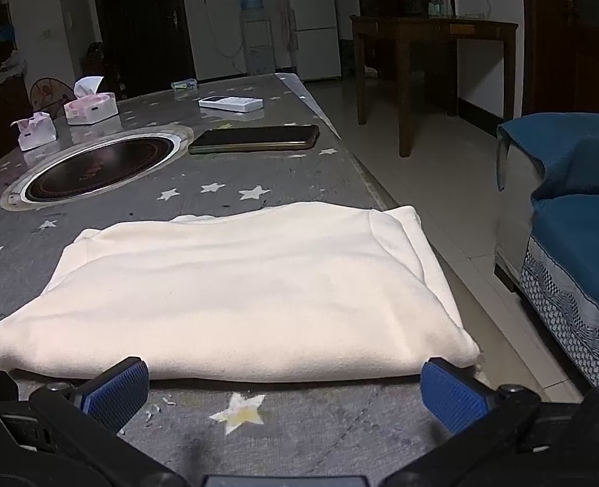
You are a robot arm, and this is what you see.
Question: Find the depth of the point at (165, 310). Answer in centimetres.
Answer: 21.9

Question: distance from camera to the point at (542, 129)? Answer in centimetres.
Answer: 98.5

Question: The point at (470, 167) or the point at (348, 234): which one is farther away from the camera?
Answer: point at (470, 167)

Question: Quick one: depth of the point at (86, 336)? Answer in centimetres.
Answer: 20.3

